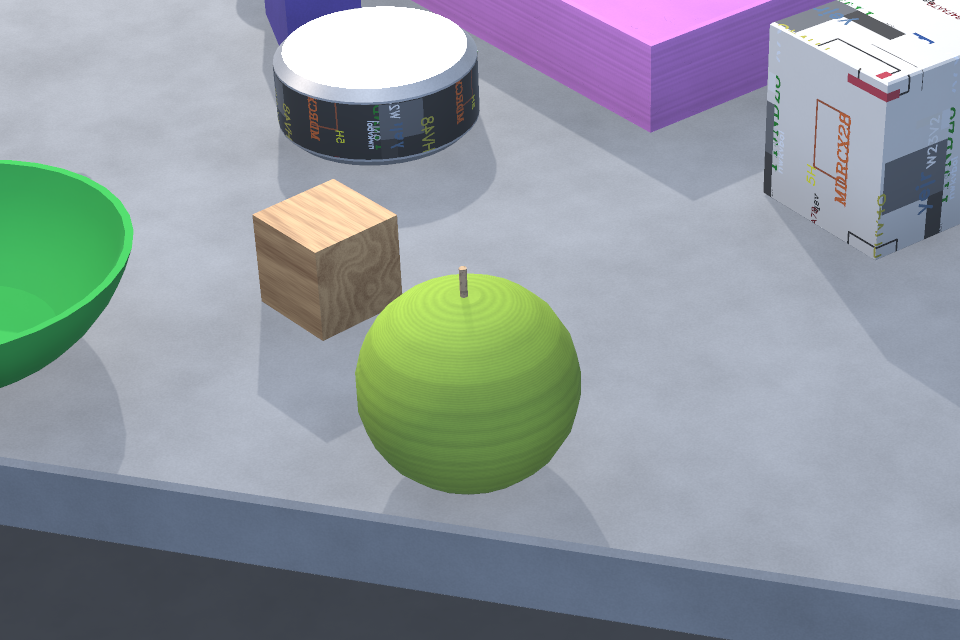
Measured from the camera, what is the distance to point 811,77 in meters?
0.820

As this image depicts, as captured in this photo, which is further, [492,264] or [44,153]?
[44,153]

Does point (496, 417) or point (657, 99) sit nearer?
point (496, 417)

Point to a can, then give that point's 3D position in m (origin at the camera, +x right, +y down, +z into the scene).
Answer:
(376, 85), at (-0.041, -0.094, 0.885)

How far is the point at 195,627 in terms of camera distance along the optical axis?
2.011m

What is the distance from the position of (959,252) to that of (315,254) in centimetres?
24.4

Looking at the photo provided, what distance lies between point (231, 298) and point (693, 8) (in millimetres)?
299

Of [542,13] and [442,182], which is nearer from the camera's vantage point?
[442,182]

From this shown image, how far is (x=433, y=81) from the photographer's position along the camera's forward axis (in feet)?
2.916

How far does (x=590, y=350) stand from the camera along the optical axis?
0.783 meters

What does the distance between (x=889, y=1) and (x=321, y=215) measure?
0.234m

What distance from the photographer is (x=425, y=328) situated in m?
0.683

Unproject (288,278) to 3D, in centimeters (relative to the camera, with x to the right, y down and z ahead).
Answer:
(-6.9, -1.5, 79.6)

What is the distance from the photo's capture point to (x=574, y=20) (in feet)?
3.057

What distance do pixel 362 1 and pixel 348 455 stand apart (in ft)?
1.169

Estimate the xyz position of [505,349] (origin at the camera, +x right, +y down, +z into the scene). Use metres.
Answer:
(0.008, 0.009, 0.678)

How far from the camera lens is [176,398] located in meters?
0.767

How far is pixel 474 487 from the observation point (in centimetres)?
69.4
